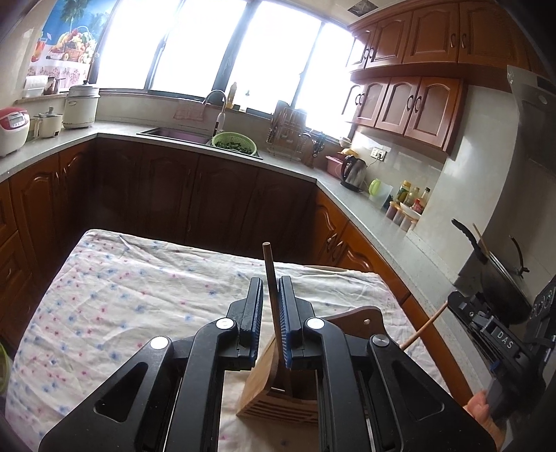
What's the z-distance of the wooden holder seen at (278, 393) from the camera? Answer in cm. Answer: Depth: 13.7 cm.
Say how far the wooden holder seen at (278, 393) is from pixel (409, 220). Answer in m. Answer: My estimate is 1.085 m.
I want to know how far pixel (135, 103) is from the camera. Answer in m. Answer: That's 1.295 m.
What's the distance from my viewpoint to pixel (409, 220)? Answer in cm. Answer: That's 93.1 cm.
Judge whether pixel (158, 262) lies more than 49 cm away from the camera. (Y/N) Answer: N.
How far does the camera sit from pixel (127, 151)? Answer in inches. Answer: The depth is 39.3 in.
